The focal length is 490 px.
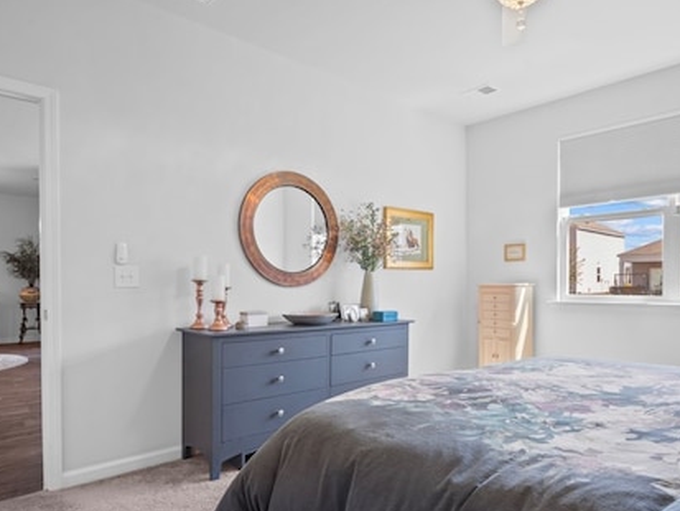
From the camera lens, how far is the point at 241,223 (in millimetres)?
3483

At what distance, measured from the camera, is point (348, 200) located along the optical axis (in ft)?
13.6

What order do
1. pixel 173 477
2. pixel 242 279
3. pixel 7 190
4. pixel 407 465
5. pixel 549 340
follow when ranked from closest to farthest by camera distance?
pixel 407 465 → pixel 173 477 → pixel 242 279 → pixel 549 340 → pixel 7 190

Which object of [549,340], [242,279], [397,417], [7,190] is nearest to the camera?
[397,417]

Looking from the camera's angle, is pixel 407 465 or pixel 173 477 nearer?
pixel 407 465

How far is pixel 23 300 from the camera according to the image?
9.14 metres

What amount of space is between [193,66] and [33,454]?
8.88 ft

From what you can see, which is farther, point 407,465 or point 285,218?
point 285,218

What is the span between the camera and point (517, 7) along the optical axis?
2.07 meters

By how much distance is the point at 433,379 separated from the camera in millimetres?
1814

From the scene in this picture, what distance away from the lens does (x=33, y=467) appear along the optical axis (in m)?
3.08

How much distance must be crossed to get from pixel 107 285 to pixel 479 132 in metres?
3.69

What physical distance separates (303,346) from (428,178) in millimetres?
2338

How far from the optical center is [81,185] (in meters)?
2.91

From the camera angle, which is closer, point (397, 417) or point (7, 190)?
point (397, 417)

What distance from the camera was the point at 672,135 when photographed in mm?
3616

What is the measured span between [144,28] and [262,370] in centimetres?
216

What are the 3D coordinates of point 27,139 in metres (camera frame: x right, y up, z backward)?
(-3.59, 1.32, -6.19)

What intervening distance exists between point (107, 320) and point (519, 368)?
2289mm

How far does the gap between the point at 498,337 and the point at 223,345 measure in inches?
101

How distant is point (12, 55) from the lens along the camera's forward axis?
2.78 m

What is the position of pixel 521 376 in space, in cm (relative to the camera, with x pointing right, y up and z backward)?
(73, -48, -188)

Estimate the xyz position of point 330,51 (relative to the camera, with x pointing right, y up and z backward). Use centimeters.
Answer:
(-5, 144, -367)
